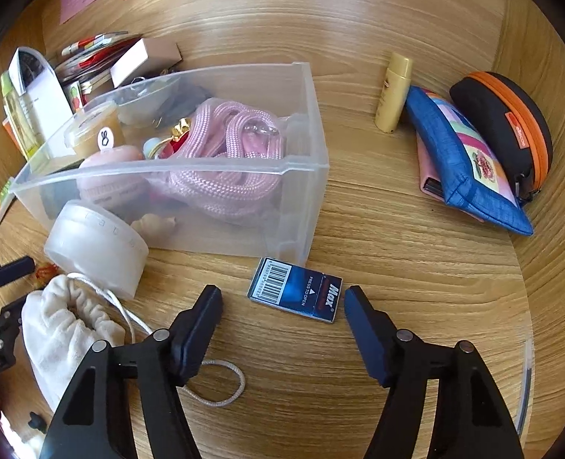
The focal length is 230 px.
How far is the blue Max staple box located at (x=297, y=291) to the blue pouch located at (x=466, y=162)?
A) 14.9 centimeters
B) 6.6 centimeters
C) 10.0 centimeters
A) 14.9 centimeters
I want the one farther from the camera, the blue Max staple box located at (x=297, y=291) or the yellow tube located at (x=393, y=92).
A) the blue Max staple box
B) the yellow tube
B) the yellow tube
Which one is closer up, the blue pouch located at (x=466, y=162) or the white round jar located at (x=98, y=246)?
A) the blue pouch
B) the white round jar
B) the white round jar
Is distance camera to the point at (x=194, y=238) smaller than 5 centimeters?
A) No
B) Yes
A) No
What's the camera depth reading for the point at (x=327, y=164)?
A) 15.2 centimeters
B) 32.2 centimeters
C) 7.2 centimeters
C) 7.2 centimeters
